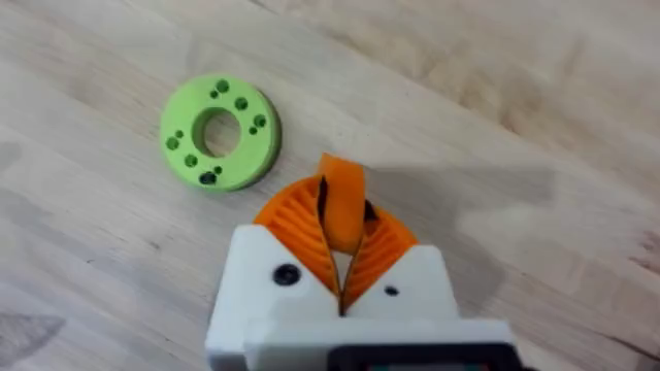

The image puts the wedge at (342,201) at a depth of one hundred eighty-one millimetres.
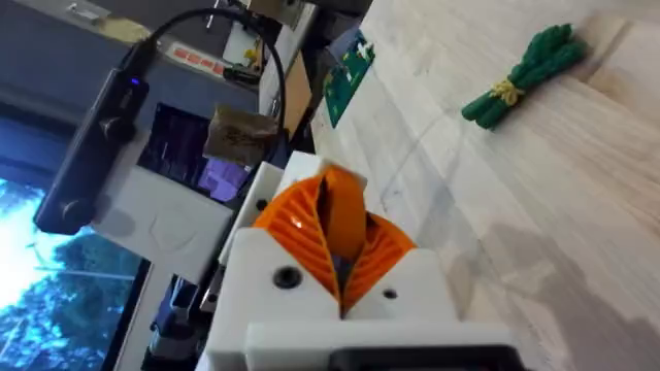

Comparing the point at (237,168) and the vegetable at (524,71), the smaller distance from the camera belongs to the vegetable at (524,71).
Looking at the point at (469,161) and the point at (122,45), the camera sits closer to the point at (469,161).
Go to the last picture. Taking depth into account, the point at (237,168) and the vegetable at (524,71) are one thousand eight hundred forty-five millimetres apart.
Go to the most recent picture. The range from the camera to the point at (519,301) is two hundred sixty-four millimetres.
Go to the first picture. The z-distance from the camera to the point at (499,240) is two hundred ninety-four millimetres.
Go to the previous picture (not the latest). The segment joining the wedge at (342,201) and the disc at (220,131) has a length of one hundred sixty-one millimetres.
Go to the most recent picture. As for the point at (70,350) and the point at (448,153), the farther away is the point at (70,350).
